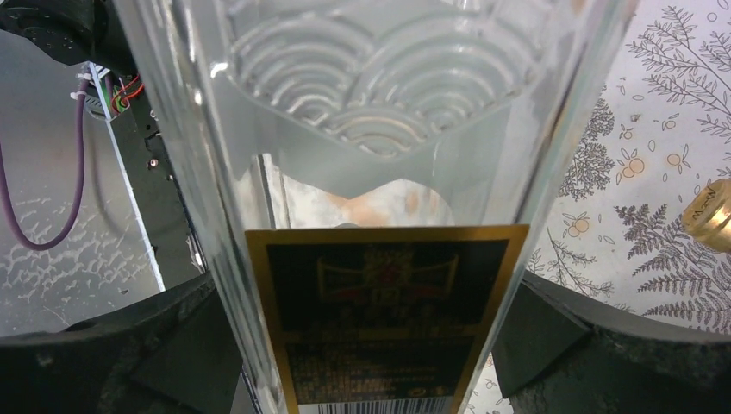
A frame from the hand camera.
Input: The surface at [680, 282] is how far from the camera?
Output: 27.2 cm
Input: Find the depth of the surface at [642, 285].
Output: 27.9 cm
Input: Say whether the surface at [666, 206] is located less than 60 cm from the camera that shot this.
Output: Yes
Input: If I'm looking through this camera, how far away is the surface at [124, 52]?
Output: 39.4 cm
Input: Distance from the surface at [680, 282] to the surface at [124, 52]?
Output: 55.3 cm
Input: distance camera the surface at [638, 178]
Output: 28.3 cm
